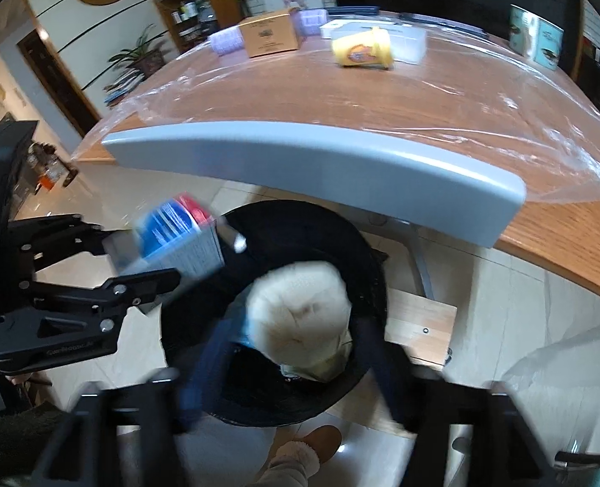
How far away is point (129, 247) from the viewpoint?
14.5cm

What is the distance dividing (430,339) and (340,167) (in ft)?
1.334

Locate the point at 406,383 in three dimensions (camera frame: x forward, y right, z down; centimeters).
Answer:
(7.2, 3.5, 4.5)

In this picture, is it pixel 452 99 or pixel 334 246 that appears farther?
pixel 334 246

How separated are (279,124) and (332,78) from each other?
0.096 m

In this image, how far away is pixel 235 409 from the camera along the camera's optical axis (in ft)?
0.680

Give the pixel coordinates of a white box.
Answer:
(406, 43)

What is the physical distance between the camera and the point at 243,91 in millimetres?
182

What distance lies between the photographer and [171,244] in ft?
0.481

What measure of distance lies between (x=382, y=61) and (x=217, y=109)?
130mm

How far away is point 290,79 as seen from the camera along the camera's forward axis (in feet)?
0.576

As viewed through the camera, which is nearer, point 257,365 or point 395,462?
point 257,365

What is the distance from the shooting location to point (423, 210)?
100mm

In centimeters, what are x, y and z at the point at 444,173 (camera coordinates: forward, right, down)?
(8.0, 5.1, -2.5)

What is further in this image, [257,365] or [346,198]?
[257,365]

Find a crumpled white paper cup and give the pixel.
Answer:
(298,314)

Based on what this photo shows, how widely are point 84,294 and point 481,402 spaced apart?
7.01 inches

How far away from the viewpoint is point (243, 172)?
0.444ft

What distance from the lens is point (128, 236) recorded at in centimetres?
15.1
